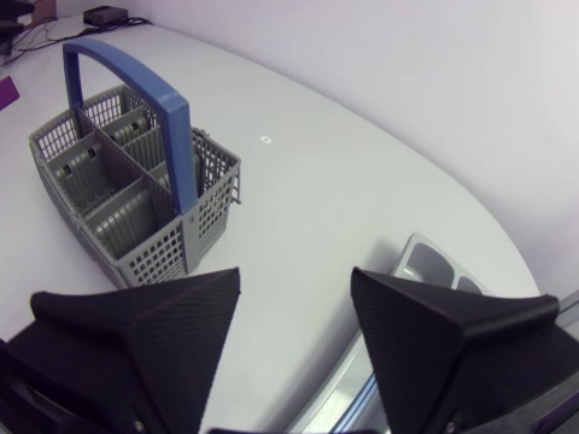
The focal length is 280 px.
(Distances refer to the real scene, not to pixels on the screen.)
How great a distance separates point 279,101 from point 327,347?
0.489 metres

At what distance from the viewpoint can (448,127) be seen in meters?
0.536

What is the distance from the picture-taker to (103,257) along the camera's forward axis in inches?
6.52

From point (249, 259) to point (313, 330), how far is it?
4.44 inches

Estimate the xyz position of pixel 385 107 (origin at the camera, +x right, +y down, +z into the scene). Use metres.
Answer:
(0.230, -0.261, 0.592)

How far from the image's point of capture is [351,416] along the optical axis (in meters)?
0.232

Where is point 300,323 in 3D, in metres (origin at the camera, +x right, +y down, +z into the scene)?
(0.012, 0.120, 0.293)

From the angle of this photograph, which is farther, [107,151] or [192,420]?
[107,151]

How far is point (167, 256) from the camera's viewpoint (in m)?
0.219

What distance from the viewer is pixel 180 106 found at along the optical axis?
0.455 ft

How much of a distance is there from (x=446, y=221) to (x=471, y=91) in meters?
0.296

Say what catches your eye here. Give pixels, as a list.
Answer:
- basket (135, 181)

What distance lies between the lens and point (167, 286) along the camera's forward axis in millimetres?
75

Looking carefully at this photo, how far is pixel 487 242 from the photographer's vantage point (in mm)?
470

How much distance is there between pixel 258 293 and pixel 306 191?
0.183 metres

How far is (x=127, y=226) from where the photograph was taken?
8.83 inches

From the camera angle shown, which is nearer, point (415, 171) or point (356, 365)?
point (356, 365)

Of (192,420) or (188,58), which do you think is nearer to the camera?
(192,420)
